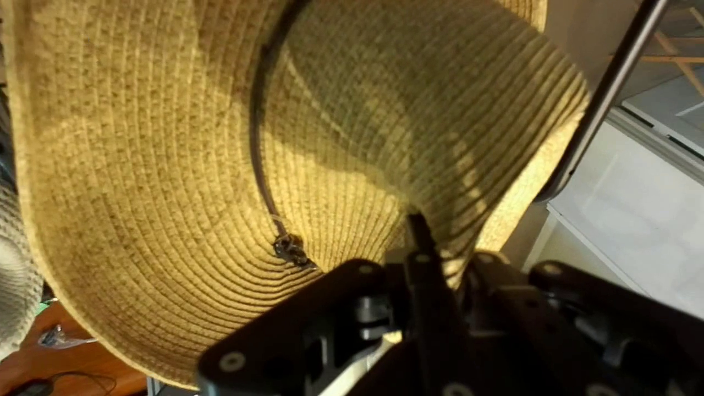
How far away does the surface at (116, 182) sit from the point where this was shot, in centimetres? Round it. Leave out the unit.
16
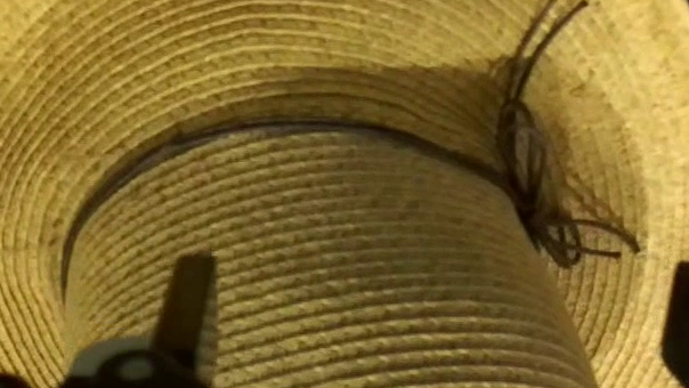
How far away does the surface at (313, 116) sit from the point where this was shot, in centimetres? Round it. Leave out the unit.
23
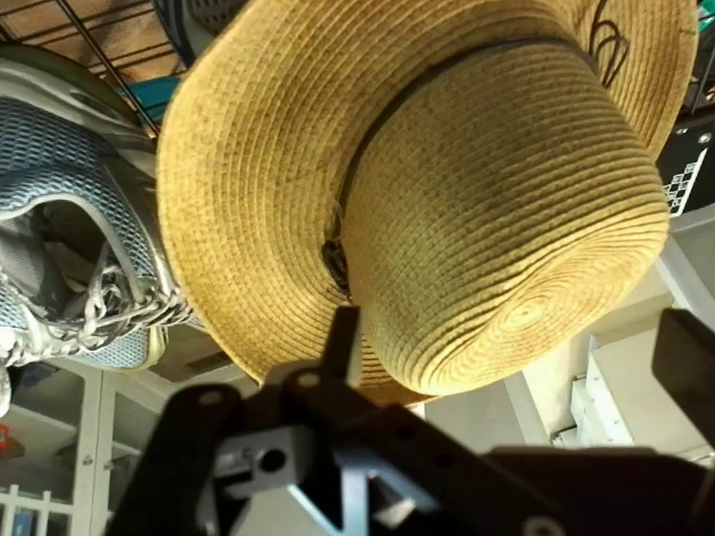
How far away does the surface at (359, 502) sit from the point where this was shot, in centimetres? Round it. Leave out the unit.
10
